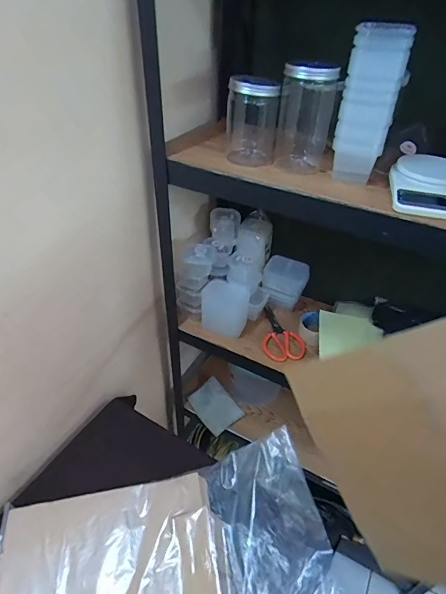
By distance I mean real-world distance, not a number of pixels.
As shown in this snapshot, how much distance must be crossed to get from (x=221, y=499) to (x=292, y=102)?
737mm

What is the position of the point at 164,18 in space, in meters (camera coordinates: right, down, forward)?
(-0.116, -0.552, 0.755)

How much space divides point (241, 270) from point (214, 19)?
0.557m

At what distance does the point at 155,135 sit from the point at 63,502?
696 millimetres

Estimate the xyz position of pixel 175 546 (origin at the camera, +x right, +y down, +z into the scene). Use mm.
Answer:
(-80, 415, 636)

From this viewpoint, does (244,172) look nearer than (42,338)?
Yes

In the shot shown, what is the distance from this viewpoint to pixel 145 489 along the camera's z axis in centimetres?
72.1

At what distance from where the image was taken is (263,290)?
1055 mm

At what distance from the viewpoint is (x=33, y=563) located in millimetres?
623

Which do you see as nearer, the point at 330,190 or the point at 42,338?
the point at 330,190

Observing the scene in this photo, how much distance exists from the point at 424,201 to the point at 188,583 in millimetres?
704

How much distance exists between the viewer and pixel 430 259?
0.601 metres

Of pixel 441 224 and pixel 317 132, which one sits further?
pixel 317 132

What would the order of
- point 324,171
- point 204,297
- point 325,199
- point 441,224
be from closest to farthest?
1. point 441,224
2. point 325,199
3. point 324,171
4. point 204,297

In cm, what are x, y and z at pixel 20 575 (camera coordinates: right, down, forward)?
(-32.5, 44.6, 61.2)

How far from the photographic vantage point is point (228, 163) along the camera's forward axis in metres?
0.721

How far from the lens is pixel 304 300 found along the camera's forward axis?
1129 millimetres

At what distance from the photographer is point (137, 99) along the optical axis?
71.9 cm

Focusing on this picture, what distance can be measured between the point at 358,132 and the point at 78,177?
0.531 metres

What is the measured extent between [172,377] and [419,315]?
0.696 meters

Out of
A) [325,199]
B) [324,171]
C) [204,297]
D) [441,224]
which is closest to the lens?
[441,224]

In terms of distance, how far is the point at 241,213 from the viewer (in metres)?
1.016

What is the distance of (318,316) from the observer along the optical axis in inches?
39.70
